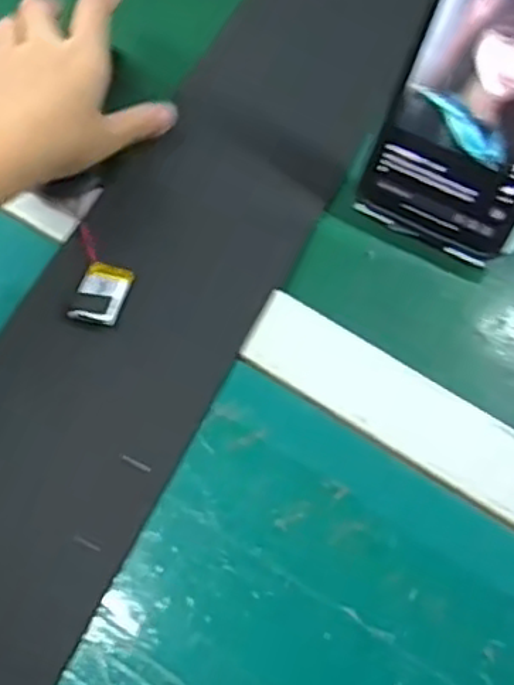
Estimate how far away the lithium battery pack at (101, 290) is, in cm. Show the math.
Endpoints: (113, 265), (88, 324)
True size ≈ 3.1 cm
Apparent size = √((113 - 88)² + (324 - 265)²) = 64 px
Focal length ≈ 830 px
Depth = focal length × true size / apparent size = 830 × 3.1 / 64 = 40.2 cm
